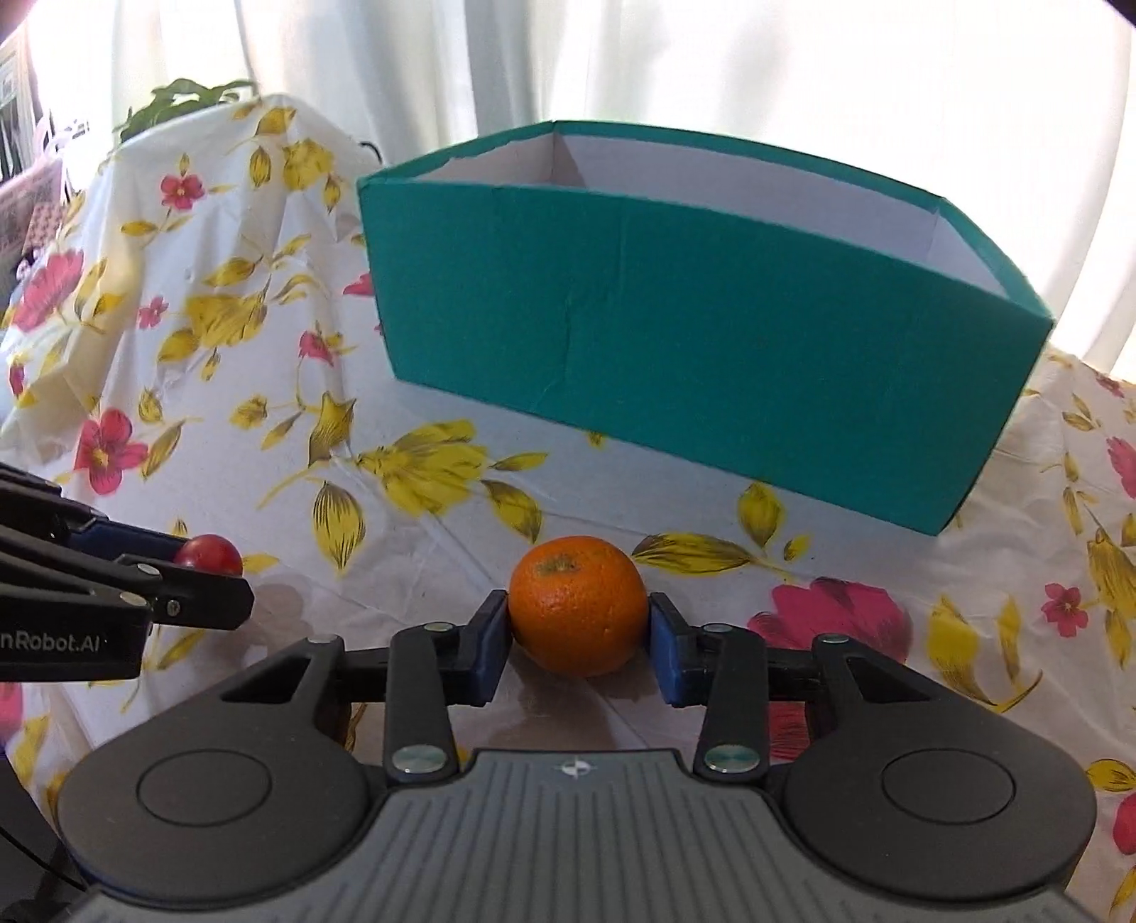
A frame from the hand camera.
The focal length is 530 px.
1. If the image were flipped top to bottom before planning, on which side, right or left, would the tomato located at 210,554 appear?
left
2. Which side of the tomato located at 210,554 needs a block so the orange mandarin located at 577,615 can't slide sideways into it, left or right, from the camera's view?
right
